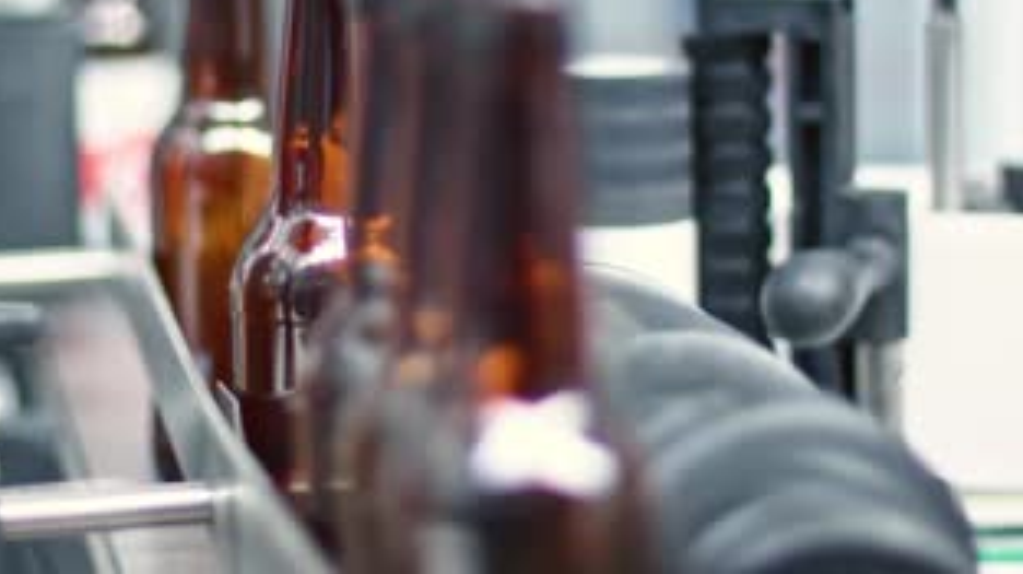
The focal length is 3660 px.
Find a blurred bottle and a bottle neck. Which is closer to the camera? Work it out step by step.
Blurred bottle: at (211, 123), depth: about 152.7 cm
Bottle neck: at (526, 234), depth: about 86.1 cm
Depths: 86.1 < 152.7
Answer: bottle neck
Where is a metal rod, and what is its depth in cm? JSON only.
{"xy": [47, 513], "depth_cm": 116.0}
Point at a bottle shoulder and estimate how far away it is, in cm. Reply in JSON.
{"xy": [218, 129], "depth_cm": 152.5}
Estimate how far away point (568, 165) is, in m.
0.867
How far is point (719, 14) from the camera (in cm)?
132.7
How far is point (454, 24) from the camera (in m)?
0.866
